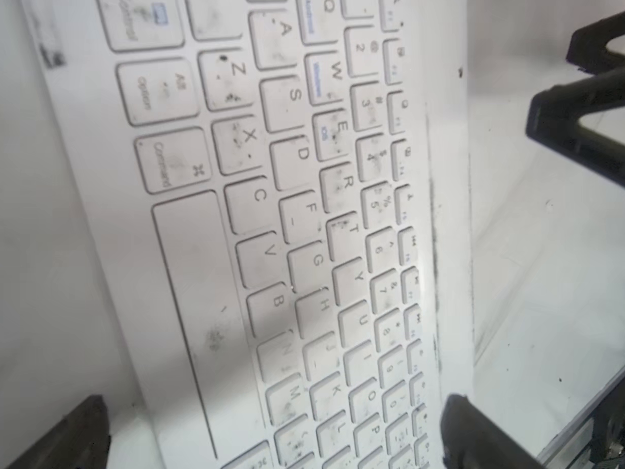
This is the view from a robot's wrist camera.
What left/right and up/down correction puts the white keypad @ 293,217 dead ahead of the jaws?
right by 0.6 cm, up by 3.9 cm
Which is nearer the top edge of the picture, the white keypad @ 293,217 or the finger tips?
the white keypad @ 293,217
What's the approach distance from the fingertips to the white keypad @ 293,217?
3.9 cm
